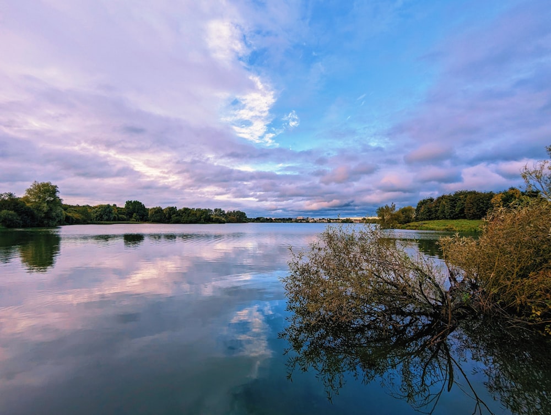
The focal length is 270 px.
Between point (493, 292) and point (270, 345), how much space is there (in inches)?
318

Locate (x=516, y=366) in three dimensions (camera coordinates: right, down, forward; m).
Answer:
(7.16, 4.73, 7.94)

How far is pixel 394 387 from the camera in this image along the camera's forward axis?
7.11 meters

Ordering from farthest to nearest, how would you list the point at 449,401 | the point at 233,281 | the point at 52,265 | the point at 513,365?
the point at 52,265 > the point at 233,281 > the point at 513,365 > the point at 449,401

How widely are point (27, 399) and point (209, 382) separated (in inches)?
164

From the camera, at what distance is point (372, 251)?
10148 millimetres

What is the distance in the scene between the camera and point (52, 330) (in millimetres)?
10055

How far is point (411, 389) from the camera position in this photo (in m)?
7.04

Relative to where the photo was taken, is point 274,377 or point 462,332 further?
point 462,332

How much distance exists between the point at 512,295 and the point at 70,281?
23.4 m

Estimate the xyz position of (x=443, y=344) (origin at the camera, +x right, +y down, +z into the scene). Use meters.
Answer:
(5.82, 4.72, 9.22)

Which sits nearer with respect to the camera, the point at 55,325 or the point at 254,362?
the point at 254,362

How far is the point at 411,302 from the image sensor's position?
959 cm

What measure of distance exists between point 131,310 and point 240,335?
5.85 meters

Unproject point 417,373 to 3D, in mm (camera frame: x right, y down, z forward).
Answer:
(4109, 4803, 7723)

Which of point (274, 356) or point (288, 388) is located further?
point (274, 356)

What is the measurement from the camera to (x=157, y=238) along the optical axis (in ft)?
171

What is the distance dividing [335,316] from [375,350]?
1.61m

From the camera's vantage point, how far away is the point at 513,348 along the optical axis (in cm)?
898

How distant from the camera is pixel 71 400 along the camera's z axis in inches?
247

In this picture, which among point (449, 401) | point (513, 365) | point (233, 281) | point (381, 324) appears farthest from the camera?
point (233, 281)

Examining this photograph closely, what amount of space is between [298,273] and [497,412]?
744cm

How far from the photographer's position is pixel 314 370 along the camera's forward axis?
7824mm
